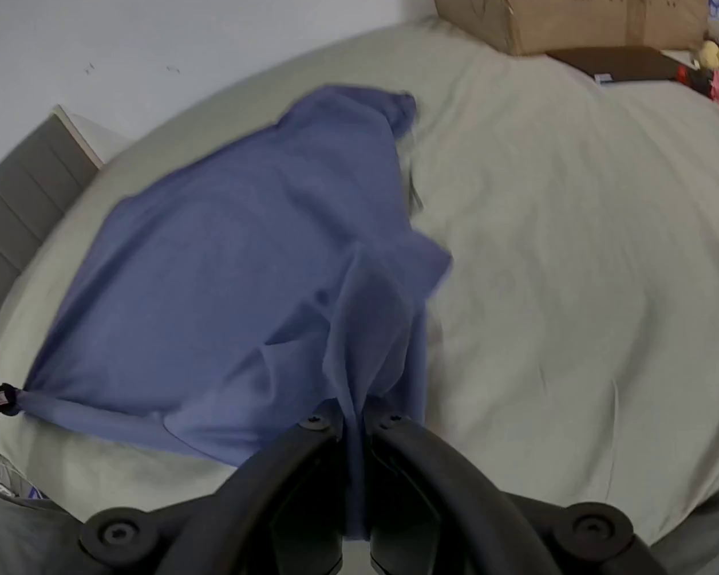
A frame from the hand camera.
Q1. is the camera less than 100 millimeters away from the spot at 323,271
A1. No

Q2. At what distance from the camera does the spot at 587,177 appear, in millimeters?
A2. 225 millimeters

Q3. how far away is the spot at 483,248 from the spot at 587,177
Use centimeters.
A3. 13 centimeters

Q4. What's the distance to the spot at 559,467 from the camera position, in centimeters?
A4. 13 centimeters

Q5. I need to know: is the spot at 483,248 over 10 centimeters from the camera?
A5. Yes

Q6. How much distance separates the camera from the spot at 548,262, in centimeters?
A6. 20 centimeters

